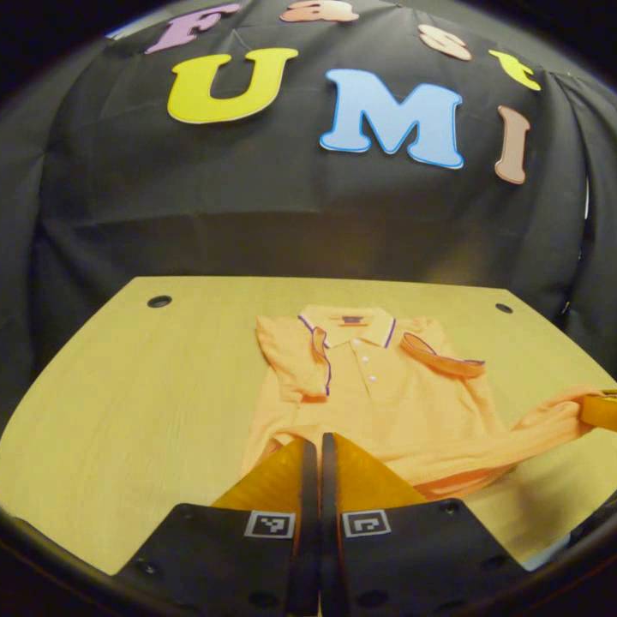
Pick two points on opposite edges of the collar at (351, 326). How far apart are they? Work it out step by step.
Actual size ≈ 16.4 cm
Edges: (305, 325), (393, 328)
Apparent size = sqrt((393 - 305)^2 + (328 - 325)^2) = 88 px
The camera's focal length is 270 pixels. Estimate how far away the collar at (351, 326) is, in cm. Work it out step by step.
Depth = focal length * actual size / apparent size = 270 * 16.4 / 88 = 50.3 cm
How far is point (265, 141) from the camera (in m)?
0.552
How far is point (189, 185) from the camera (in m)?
0.586
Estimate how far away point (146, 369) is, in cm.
35.6
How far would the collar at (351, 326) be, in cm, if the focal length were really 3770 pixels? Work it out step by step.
Depth = focal length * actual size / apparent size = 3770 * 16.4 / 88 = 702.6 cm
